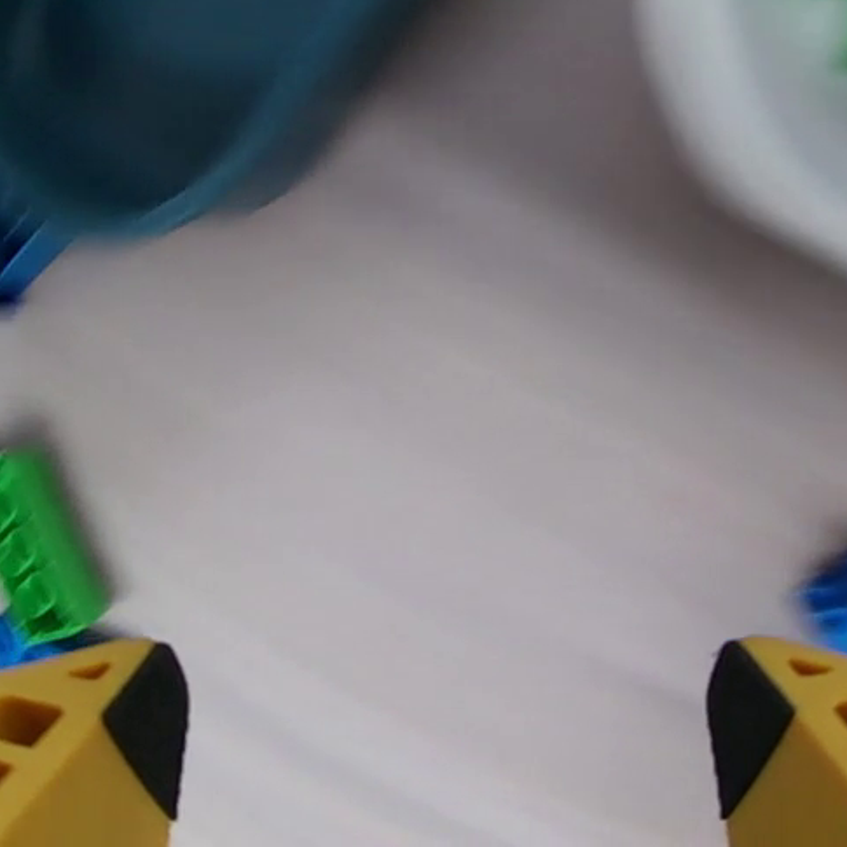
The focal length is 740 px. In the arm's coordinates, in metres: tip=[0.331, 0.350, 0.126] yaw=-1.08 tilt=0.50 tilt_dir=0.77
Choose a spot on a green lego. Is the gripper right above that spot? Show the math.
Green lego: at (11, 491)
Going straight down, the gripper lands at: (530, 500)
Gap right in the picture ≈ -0.168 m
Gap up in the picture ≈ -0.005 m
Picture right, in the arm's axes = (cos(yaw), sin(yaw)) = (cos(-1.08), sin(-1.08)) = (0.471, -0.882)
Picture up, in the arm's axes = (-sin(yaw), cos(yaw)) = (0.882, 0.471)
Move = gap right * picture right + gap up * picture up = -0.168 * (0.471, -0.882) + (-0.005) * (0.882, 0.471) = (-0.084, 0.146) m
Goal = tip + move = (0.331, 0.350) + (-0.084, 0.146) = (0.247, 0.496) m
Length of the move = sqrt((-0.084)^2 + 0.146^2) = 0.168 m
Lined up (within 0.02 m)? 0.168 >= 0.02, so no
